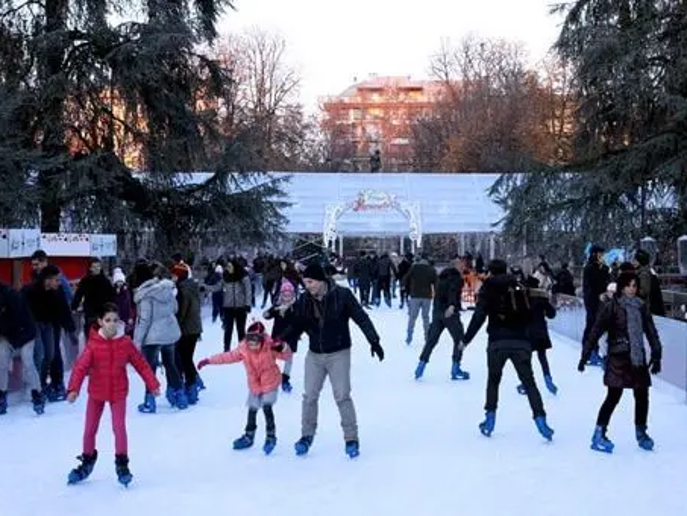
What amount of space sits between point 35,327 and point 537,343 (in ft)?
16.2

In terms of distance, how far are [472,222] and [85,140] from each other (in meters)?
20.3

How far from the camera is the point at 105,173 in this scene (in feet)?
64.7

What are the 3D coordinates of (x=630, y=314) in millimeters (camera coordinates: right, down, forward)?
(2048, 406, 7290)

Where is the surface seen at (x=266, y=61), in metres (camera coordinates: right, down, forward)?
(-4.15, -10.53, 54.49)

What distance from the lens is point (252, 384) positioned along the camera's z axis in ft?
24.2

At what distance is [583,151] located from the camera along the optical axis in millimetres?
21722

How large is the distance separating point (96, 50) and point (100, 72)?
1.43 ft

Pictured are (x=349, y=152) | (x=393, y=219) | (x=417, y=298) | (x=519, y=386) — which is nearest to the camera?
(x=519, y=386)

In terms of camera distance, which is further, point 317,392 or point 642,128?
point 642,128

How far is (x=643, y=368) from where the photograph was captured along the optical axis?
23.7 feet

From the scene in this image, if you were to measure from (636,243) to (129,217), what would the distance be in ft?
33.4

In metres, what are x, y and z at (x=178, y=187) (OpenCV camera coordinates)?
(-3.52, -1.50, 21.65)

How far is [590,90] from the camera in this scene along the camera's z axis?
66.8ft

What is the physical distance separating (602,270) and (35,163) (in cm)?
726

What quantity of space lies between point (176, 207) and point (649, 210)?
32.1ft

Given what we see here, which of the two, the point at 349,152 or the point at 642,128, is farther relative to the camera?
the point at 349,152

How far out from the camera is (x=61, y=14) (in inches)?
801

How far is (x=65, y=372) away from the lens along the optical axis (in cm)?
1198

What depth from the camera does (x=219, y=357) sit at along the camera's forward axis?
7316 millimetres

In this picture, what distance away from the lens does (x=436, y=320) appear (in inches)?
470

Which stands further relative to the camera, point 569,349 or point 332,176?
point 332,176

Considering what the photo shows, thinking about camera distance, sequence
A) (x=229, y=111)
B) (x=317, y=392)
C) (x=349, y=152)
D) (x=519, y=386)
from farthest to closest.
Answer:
1. (x=349, y=152)
2. (x=229, y=111)
3. (x=519, y=386)
4. (x=317, y=392)
